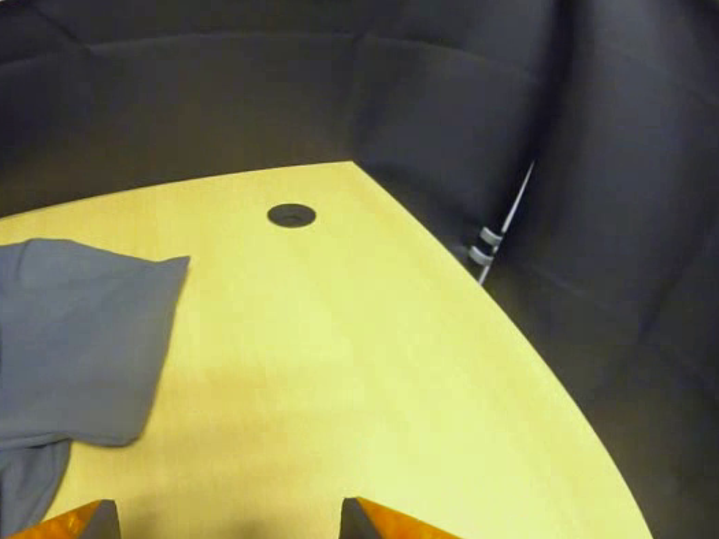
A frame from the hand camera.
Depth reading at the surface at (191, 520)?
19.8 centimetres.

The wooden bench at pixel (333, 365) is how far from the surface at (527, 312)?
40.9 centimetres.

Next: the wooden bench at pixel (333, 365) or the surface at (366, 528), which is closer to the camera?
The surface at (366, 528).

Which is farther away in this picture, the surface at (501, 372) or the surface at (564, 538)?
The surface at (501, 372).

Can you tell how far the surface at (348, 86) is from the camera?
51.8 centimetres.

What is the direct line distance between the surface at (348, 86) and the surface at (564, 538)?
55.8 centimetres.

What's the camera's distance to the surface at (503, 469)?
25.8 centimetres.

